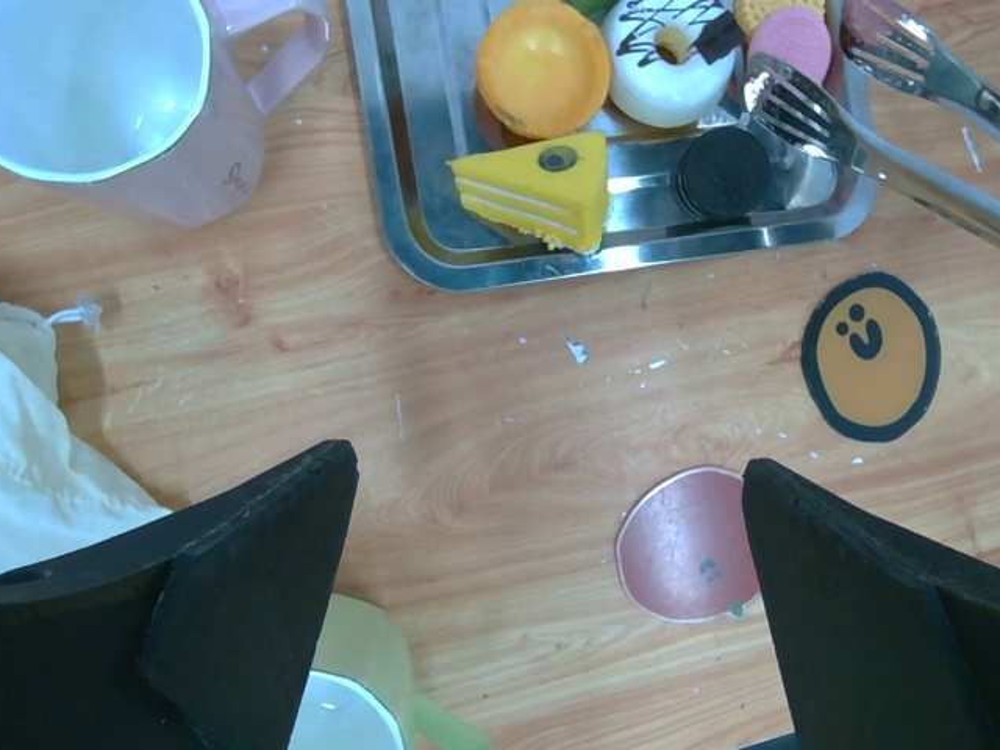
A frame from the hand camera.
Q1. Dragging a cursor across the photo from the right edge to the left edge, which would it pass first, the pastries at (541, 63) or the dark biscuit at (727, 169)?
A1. The dark biscuit.

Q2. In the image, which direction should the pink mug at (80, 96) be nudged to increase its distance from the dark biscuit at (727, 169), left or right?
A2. Left.

